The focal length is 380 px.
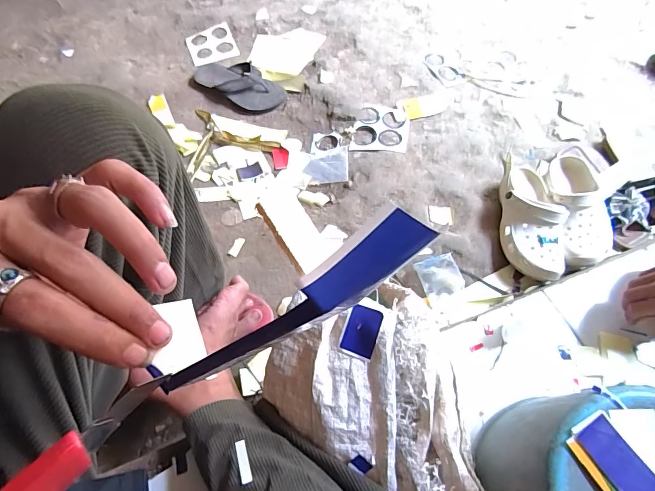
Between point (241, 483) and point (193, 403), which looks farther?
point (193, 403)

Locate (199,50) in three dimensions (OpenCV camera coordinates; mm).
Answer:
(-369, -562, 1111)

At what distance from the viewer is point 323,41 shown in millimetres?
1068

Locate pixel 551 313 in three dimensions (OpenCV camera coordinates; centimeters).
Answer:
(33.8, 10.2, 58.1)

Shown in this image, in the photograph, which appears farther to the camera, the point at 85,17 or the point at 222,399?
the point at 85,17

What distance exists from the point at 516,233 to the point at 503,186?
0.353ft

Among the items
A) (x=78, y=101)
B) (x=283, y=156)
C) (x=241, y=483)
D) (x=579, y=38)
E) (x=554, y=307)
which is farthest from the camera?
(x=579, y=38)

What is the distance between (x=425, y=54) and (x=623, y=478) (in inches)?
41.27

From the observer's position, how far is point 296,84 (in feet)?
3.324

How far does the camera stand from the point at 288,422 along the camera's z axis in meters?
0.453

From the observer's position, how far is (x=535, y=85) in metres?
0.984

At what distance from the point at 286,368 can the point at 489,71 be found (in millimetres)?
952

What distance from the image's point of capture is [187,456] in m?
0.486

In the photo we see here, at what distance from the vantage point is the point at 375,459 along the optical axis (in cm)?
41.4

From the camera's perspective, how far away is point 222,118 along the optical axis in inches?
38.93

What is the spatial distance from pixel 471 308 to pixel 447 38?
0.805m

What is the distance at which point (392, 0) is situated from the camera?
114.7 centimetres

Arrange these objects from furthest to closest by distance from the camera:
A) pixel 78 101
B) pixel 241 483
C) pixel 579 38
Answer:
pixel 579 38 > pixel 241 483 > pixel 78 101

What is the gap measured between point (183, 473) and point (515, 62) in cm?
116.6

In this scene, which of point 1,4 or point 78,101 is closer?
point 78,101

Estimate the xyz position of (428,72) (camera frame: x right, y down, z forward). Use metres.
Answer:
(0.265, -0.455, 1.014)

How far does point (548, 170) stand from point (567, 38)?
0.515 m

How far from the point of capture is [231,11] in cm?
116.4
